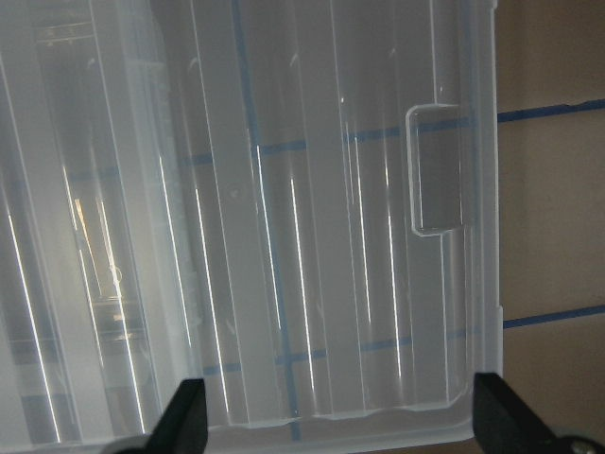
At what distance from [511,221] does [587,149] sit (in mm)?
114

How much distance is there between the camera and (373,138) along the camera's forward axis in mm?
471

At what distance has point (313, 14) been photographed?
445 mm

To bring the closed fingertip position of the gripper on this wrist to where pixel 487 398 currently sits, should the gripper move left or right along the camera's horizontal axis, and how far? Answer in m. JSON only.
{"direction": "right", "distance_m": 0.044}

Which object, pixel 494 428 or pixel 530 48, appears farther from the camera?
pixel 530 48

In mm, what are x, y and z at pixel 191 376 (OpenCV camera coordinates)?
(-130, 172, 505)

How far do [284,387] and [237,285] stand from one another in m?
0.136

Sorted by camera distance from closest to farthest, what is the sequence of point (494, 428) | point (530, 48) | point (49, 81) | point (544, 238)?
point (494, 428) < point (49, 81) < point (530, 48) < point (544, 238)

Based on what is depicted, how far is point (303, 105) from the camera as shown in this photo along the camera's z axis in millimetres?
460

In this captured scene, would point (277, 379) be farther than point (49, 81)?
Yes

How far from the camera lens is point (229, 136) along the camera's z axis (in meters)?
0.461

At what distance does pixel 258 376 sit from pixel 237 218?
18.8 cm

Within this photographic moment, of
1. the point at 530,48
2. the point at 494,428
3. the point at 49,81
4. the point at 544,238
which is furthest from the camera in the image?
the point at 544,238

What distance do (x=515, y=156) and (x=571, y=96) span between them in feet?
0.286

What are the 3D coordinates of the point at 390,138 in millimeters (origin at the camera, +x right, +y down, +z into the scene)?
(93, -95, 473)

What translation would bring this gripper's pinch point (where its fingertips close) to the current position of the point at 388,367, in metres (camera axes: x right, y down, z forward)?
(0.088, 0.109, 0.361)

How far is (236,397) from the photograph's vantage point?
0.515m

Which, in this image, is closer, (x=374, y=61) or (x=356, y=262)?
(x=374, y=61)

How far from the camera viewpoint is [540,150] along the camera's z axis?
486 mm

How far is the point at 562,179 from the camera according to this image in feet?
1.621

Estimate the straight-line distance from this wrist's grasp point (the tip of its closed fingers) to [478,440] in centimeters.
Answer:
5.0

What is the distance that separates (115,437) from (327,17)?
1.710 ft

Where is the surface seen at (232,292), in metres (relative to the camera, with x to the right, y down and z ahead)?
(-0.081, 0.073, 0.492)

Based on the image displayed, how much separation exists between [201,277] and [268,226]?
0.094 metres

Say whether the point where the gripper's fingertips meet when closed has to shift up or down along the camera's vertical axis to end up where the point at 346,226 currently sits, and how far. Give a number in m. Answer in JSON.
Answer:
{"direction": "up", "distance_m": 0.058}

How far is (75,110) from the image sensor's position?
1.451ft

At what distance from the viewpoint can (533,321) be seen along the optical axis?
52.4cm
